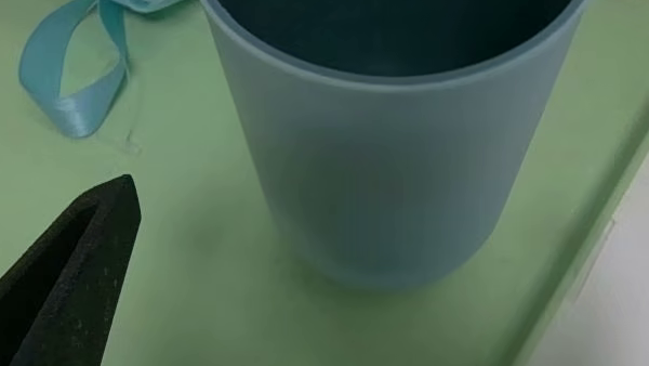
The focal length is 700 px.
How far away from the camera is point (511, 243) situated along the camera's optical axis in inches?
8.08

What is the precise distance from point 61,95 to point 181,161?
0.05 meters

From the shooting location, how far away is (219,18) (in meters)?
0.12

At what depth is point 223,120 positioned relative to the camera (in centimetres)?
23.2

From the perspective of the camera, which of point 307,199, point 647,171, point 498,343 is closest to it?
point 307,199

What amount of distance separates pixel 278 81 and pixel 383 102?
1.8cm

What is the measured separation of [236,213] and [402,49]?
7.0cm

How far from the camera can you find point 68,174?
22.5 centimetres

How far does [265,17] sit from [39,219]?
0.339 feet

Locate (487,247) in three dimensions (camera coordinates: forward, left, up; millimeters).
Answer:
(205, -48, -19)

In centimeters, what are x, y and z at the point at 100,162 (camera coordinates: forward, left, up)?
(22.6, 7.1, 0.6)

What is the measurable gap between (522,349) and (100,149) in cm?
14.4

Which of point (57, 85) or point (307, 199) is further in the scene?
point (57, 85)

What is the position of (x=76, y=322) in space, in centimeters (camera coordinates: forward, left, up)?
(9.1, 3.2, -1.8)

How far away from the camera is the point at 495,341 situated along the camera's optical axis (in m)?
0.19

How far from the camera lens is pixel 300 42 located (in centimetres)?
18.0

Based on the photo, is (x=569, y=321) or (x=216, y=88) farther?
(x=216, y=88)

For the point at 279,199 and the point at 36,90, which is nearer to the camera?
the point at 279,199

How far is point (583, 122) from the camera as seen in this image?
225 millimetres

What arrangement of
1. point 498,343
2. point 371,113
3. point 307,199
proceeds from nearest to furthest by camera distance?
point 371,113 < point 307,199 < point 498,343

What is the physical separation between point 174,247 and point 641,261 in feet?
0.46

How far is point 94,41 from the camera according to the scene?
24.8cm

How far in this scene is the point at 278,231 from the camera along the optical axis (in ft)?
0.68
